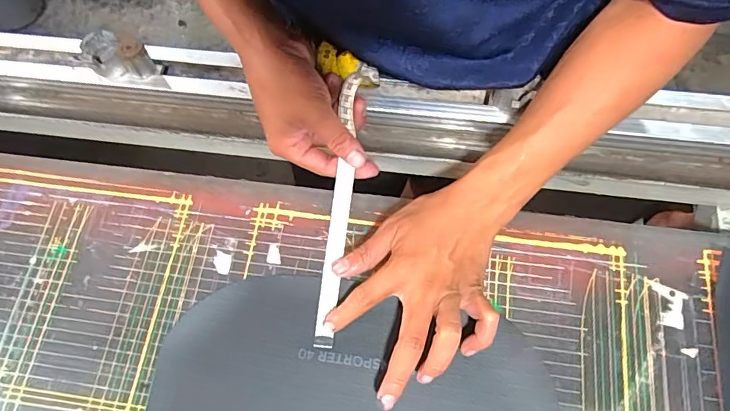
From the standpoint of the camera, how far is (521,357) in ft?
1.258

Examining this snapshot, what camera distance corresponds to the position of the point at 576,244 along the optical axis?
1.386 feet

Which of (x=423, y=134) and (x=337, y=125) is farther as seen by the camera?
(x=423, y=134)

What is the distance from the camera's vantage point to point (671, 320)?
0.393 m

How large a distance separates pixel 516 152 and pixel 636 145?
0.522 feet

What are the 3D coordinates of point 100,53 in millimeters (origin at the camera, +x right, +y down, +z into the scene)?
(-259, -148, 465)

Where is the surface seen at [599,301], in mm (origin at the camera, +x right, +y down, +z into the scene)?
(199, 81, 402)

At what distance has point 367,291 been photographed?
383 mm

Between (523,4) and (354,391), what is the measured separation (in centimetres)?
32.9

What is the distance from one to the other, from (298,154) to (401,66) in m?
0.113

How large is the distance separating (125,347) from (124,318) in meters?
0.025

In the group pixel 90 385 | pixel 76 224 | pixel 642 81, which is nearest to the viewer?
pixel 642 81

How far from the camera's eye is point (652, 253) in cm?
41.4

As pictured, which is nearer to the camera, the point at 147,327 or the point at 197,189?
the point at 147,327

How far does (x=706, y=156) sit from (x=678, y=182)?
0.037 m

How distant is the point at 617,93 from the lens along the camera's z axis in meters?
0.352

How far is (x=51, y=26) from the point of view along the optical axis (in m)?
1.627

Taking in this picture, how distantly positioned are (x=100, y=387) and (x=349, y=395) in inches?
8.20

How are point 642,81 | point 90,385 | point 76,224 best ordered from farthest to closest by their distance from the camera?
1. point 76,224
2. point 90,385
3. point 642,81

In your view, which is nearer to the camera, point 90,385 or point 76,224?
point 90,385

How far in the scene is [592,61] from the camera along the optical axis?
35.4 centimetres

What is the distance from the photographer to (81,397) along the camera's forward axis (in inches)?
15.46

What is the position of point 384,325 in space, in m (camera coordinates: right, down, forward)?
(0.017, 0.101, 0.401)
